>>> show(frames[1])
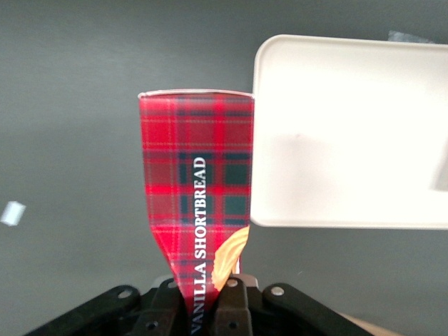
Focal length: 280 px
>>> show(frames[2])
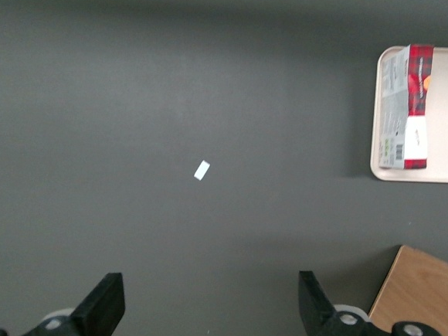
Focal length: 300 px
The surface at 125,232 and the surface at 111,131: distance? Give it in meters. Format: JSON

{"result_m": 0.213}

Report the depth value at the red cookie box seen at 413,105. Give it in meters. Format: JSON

{"result_m": 0.504}

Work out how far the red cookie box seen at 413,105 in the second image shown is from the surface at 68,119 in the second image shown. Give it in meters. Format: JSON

{"result_m": 0.652}

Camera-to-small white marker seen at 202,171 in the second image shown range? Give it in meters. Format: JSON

{"result_m": 0.621}

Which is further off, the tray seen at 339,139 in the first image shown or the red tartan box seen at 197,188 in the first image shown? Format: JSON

{"result": "tray"}

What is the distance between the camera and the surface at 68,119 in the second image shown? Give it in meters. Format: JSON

{"result_m": 0.623}

